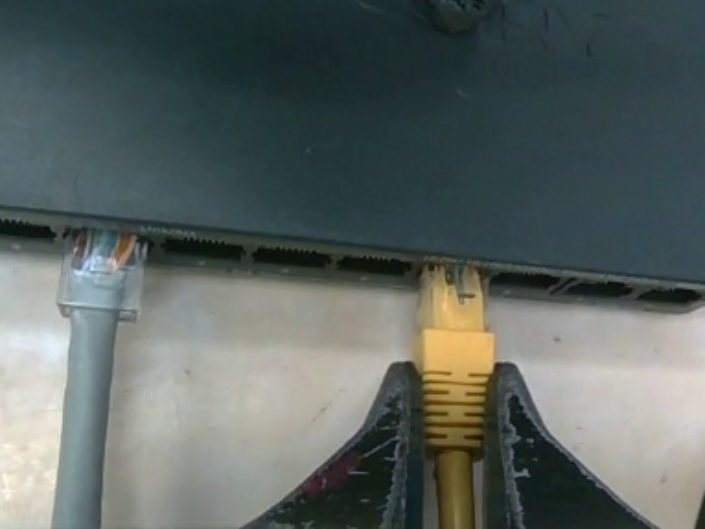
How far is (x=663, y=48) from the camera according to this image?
153 millimetres

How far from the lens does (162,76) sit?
0.431ft

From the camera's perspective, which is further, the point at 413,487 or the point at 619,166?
the point at 619,166

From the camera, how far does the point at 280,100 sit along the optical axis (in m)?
0.134

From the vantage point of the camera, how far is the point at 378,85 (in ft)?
0.455

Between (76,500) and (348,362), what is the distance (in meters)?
0.051

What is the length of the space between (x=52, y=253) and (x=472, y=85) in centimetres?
7.9

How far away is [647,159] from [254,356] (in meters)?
0.082

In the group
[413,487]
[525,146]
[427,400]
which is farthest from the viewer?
[525,146]

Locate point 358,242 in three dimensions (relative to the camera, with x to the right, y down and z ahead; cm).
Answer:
(0.1, -0.4, 13.1)

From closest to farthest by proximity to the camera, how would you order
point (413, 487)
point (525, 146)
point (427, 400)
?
point (413, 487) → point (427, 400) → point (525, 146)

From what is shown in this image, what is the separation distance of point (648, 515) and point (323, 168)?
3.80 inches

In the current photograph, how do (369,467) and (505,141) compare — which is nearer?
(369,467)

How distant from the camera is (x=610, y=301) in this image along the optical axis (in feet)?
0.543

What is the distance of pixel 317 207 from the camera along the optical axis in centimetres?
13.1

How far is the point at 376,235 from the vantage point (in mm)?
131

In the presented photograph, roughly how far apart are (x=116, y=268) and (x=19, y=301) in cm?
2.3

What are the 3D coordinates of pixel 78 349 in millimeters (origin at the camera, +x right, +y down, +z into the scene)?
(-42, 13, 132)

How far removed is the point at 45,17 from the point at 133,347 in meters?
0.055

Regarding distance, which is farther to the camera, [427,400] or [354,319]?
[354,319]

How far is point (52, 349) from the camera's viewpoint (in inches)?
5.65

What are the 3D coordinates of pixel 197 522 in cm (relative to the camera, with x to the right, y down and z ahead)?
(-2.6, 4.4, 14.0)

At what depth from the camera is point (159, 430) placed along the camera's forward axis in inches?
5.64
